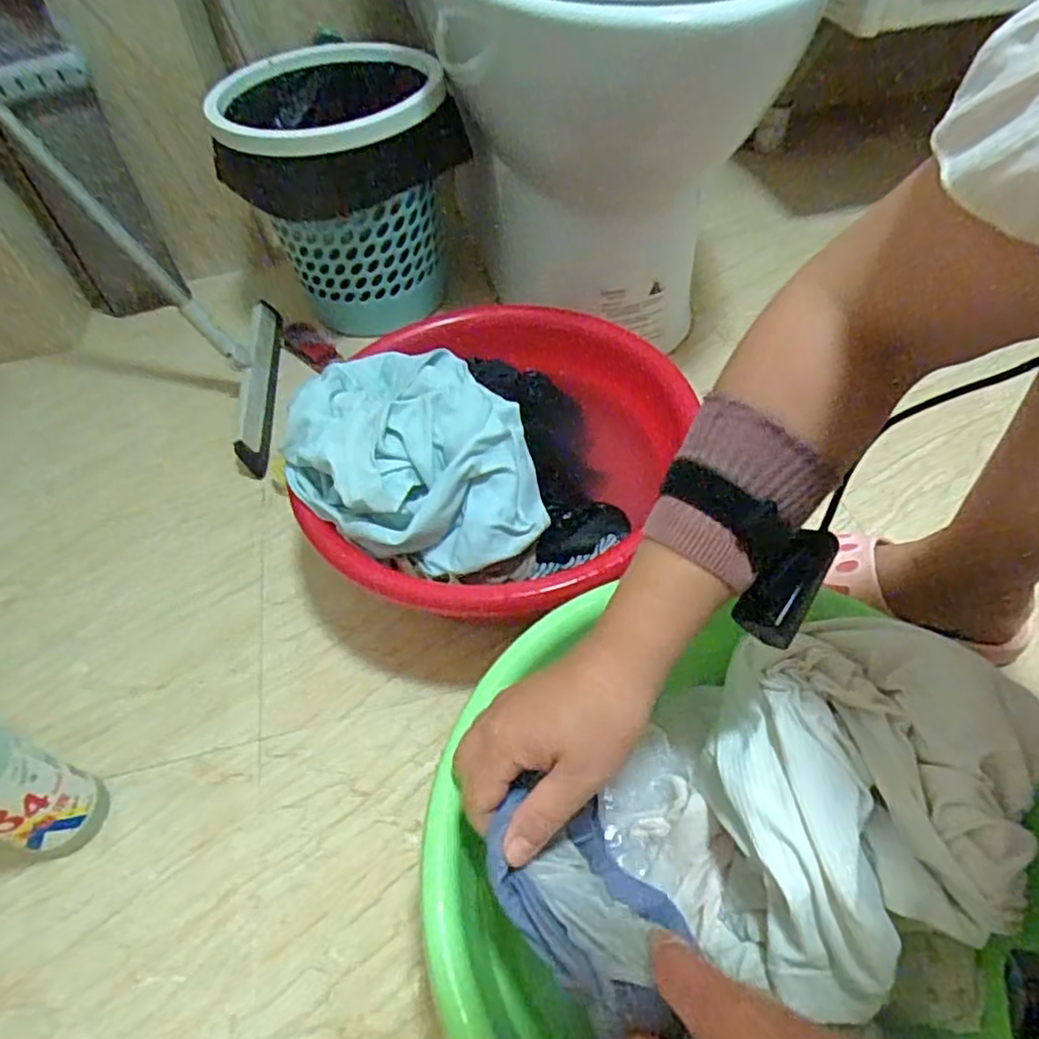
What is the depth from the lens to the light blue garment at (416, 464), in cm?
55.5
